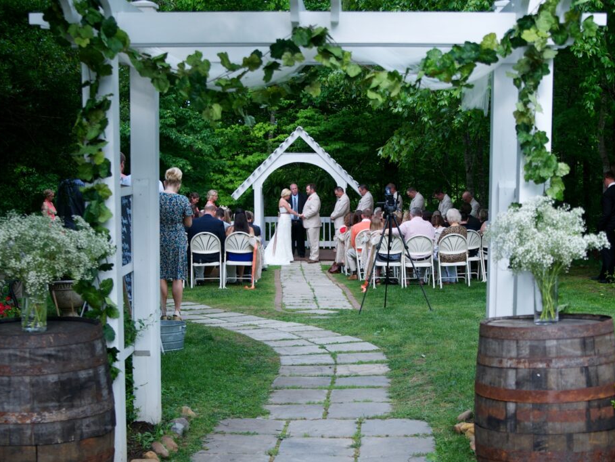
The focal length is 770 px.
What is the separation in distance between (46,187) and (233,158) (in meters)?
11.3

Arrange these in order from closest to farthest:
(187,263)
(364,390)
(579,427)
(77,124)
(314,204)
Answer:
(579,427)
(77,124)
(364,390)
(187,263)
(314,204)

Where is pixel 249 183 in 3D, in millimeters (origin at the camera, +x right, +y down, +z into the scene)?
(-1382, -1117, 18341)

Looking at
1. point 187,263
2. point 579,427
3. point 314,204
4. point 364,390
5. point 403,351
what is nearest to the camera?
point 579,427

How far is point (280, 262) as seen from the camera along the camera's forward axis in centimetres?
1659

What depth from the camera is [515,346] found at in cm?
308

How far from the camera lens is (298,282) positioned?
13.1 meters

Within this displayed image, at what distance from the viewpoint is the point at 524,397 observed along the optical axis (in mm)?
3052

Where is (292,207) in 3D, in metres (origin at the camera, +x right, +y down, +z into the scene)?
(-0.35, -0.54, 18.03)

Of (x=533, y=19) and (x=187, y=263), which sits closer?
(x=533, y=19)

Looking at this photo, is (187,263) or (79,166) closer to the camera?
(79,166)

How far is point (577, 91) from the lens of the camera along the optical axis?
48.6ft

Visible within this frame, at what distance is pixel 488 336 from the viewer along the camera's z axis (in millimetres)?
3183

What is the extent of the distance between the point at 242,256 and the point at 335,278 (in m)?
2.33

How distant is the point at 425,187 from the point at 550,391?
2214 cm

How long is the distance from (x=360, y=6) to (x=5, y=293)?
967 cm

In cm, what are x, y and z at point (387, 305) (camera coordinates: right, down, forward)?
(103, 96, 998)

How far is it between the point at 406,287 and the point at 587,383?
8.56m

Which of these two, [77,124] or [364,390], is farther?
[364,390]

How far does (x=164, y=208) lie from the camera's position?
7.59 m

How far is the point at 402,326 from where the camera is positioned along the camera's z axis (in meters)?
8.27

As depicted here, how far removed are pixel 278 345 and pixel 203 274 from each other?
202 inches

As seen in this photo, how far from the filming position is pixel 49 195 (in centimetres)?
960
